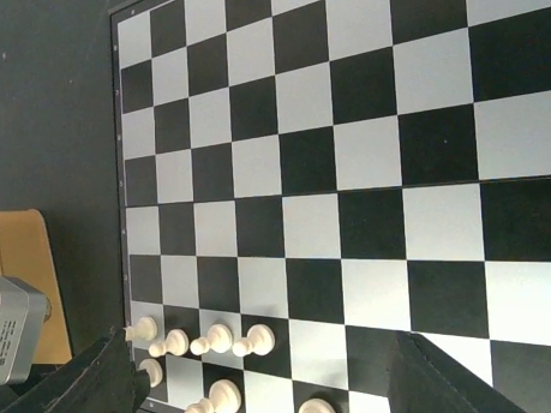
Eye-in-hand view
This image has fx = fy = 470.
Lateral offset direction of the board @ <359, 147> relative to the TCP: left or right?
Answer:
From what I can see, right.
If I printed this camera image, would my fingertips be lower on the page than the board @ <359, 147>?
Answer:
Yes.
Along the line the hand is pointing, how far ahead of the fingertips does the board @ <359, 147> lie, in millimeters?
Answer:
Approximately 137 mm.
